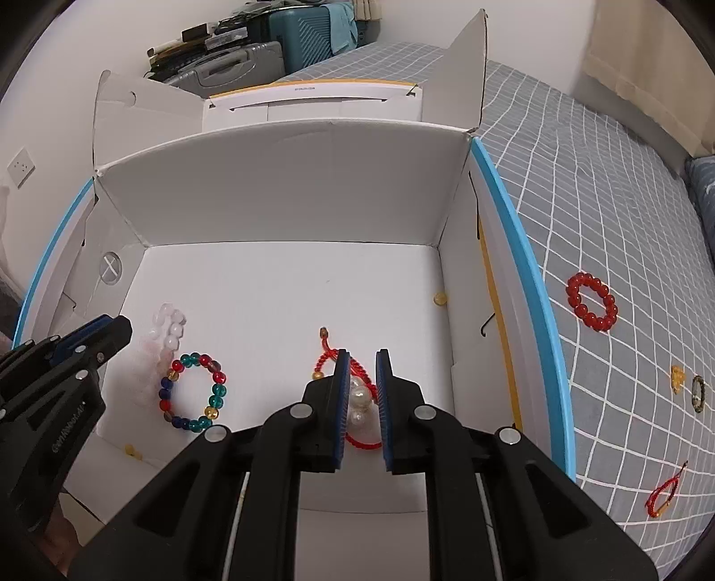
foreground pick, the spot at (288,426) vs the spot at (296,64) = The spot at (288,426)
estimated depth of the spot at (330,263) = 238 millimeters
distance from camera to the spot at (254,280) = 228 millimeters
